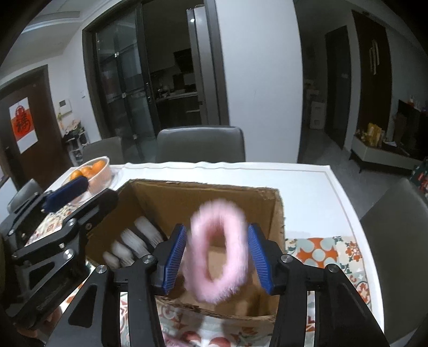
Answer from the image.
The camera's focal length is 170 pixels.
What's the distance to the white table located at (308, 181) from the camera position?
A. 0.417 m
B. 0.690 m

A

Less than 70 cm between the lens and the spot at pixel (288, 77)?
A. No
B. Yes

A

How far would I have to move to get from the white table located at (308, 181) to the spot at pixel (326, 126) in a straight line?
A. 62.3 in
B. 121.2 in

B

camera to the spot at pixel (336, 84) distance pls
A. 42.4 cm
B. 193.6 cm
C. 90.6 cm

B

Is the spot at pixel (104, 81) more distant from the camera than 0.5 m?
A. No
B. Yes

B

